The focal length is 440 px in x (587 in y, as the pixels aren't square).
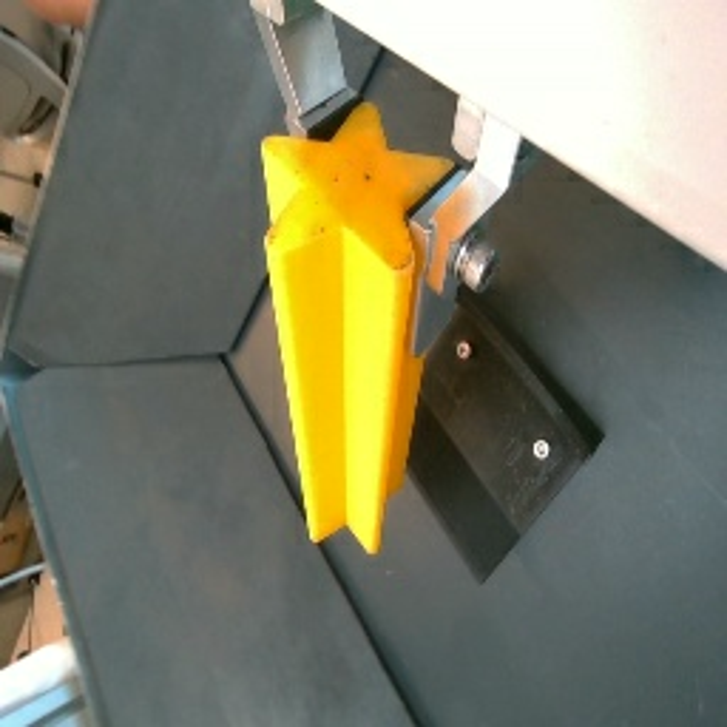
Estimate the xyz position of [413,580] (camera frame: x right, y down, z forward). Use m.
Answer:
(0.048, 0.136, 0.368)

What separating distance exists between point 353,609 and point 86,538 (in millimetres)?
252

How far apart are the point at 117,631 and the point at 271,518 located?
0.479 ft

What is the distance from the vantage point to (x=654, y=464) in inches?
10.86

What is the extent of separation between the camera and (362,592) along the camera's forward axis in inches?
15.55

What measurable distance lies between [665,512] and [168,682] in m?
0.382

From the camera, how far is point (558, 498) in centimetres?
30.7

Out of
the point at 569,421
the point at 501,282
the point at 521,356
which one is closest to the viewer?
the point at 569,421

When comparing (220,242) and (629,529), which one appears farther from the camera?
(220,242)

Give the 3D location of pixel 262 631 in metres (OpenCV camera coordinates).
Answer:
(-0.080, 0.174, 0.381)

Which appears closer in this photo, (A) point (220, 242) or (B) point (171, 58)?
(B) point (171, 58)

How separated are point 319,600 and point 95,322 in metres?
0.317

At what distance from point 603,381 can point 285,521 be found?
283 millimetres

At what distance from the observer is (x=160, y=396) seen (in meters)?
0.471

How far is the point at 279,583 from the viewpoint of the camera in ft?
1.300

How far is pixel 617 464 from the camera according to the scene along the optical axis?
0.287 metres

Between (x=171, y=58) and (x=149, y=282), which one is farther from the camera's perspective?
(x=149, y=282)

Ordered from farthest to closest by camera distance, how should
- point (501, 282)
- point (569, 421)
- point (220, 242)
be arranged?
point (220, 242) > point (501, 282) > point (569, 421)

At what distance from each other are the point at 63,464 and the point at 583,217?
1.601 feet

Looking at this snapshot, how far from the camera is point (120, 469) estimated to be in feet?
1.430

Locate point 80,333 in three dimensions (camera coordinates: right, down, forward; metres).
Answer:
(-0.293, -0.024, 0.469)

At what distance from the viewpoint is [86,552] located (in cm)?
40.3

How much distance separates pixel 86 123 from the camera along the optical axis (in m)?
0.394
